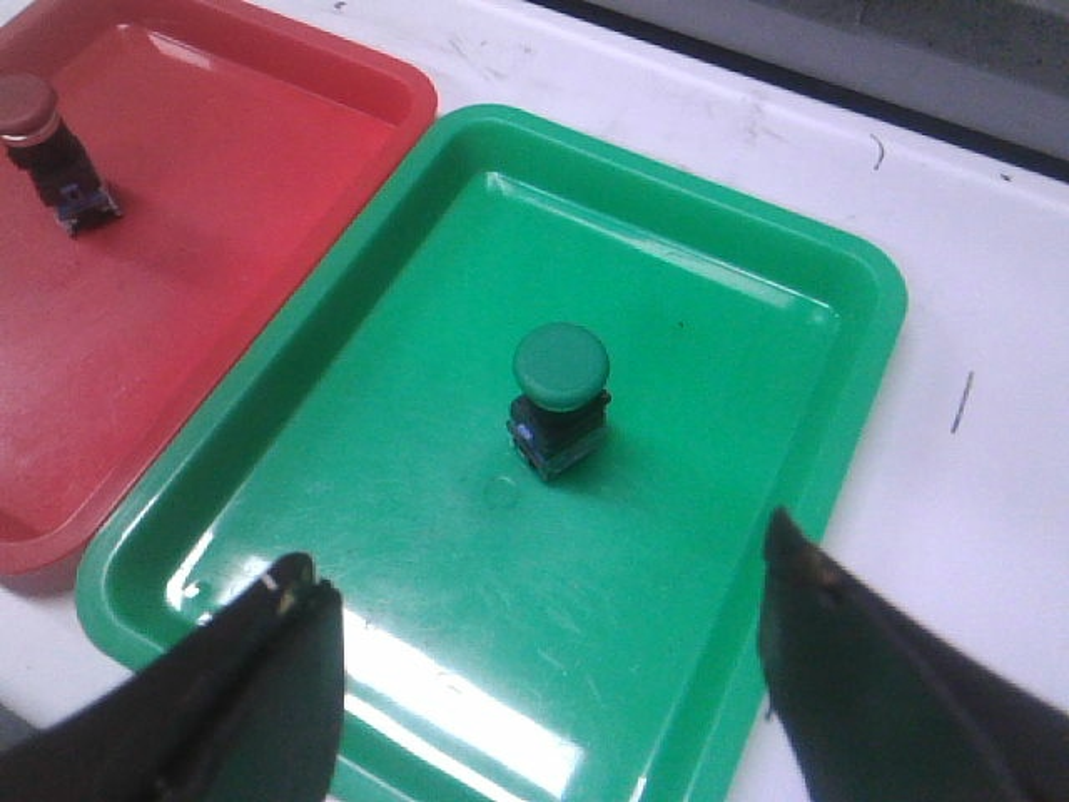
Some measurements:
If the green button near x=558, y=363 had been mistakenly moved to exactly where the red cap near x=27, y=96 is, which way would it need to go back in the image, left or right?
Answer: Right
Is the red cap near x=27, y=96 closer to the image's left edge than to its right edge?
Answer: Yes
